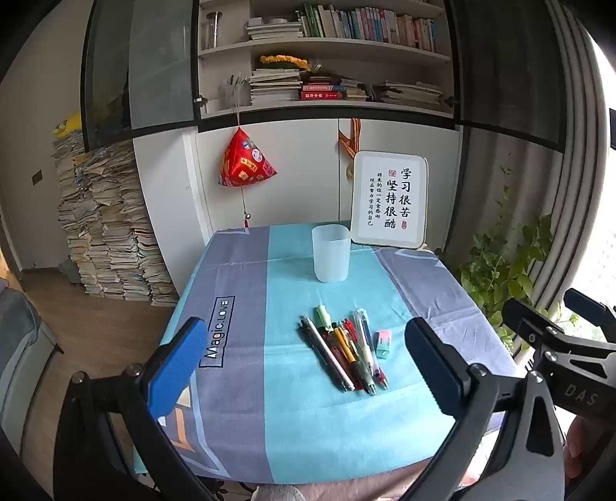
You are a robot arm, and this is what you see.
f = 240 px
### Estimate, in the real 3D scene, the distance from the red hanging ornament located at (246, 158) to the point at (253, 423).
26.4 in

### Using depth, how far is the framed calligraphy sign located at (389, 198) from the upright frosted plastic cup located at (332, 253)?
9.4 in

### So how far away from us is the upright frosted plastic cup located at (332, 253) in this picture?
16.7 in

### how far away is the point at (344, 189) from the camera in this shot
33.5 in

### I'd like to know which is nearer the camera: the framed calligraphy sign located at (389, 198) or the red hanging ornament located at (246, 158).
the framed calligraphy sign

